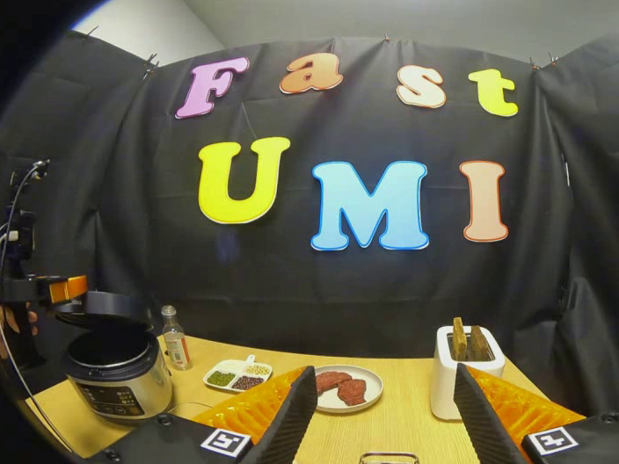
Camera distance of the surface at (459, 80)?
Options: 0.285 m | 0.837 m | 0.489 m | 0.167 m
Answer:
0.837 m
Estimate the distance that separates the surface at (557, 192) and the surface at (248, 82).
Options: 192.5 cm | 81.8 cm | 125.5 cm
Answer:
125.5 cm
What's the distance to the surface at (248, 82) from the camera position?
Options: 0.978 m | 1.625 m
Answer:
0.978 m
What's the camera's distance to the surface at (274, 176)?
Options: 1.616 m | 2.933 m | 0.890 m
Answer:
0.890 m
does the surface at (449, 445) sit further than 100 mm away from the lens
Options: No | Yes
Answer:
Yes
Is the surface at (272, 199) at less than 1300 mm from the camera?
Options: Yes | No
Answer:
Yes
